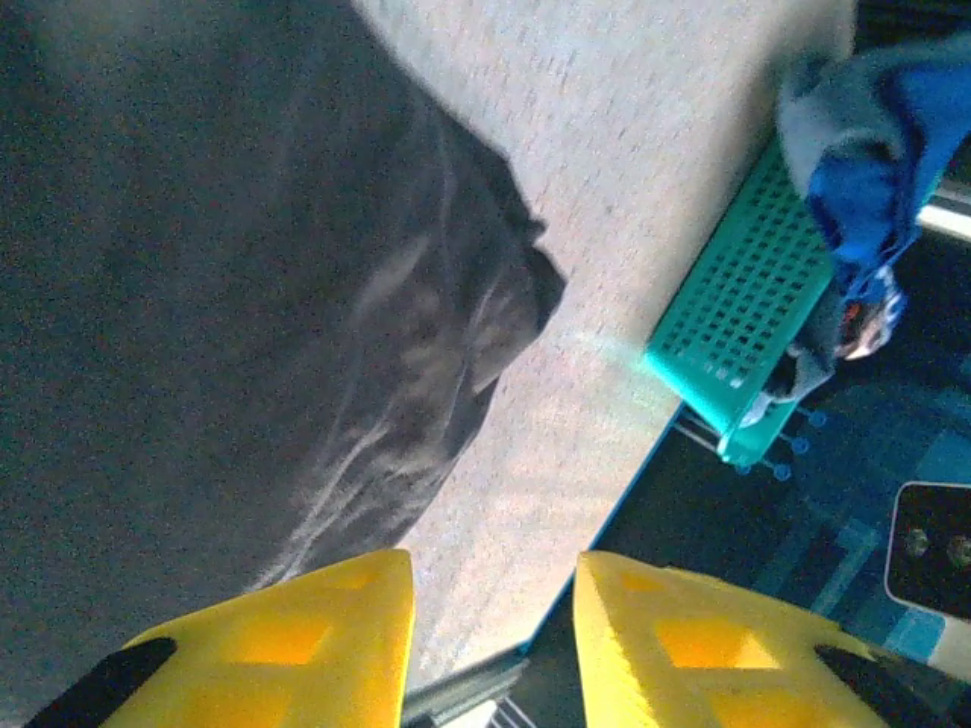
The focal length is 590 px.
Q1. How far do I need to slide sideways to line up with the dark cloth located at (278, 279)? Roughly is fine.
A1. Left: 2 inches

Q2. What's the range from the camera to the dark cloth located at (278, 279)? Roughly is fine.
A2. 6 inches

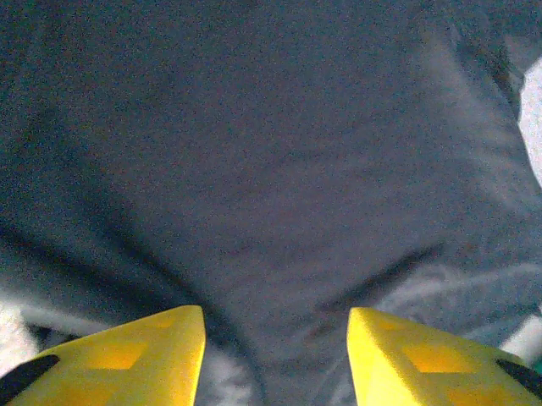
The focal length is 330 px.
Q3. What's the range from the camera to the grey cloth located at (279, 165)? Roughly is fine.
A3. 9 inches

